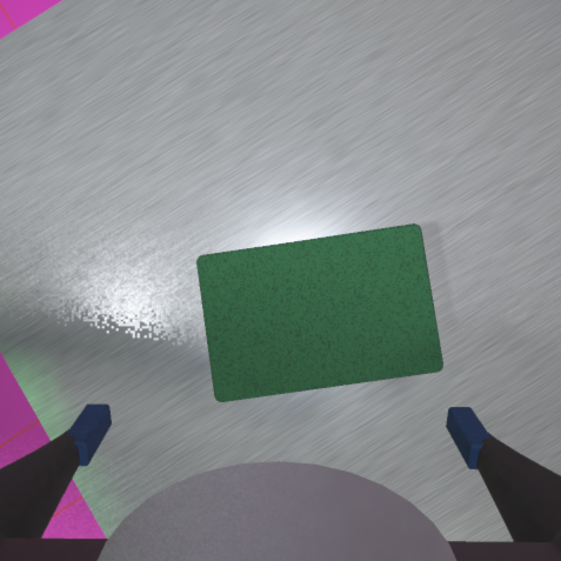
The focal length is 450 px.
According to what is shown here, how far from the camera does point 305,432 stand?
207 millimetres

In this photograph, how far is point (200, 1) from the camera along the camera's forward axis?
21.4 cm

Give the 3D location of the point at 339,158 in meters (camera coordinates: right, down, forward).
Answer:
(0.028, -0.058, 0.209)

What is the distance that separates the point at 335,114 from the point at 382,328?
0.103m

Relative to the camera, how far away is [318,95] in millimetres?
210

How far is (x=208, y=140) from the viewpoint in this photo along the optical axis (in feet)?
0.695

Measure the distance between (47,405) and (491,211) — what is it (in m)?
0.225

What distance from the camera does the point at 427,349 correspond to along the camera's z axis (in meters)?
0.180

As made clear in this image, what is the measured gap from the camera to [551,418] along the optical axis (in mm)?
203

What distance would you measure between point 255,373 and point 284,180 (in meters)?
0.090

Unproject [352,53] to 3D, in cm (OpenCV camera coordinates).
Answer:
(3.4, -10.8, 21.0)

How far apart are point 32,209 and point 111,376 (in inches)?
3.48

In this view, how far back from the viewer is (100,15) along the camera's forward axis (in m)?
0.215

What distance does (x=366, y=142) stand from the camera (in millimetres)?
209
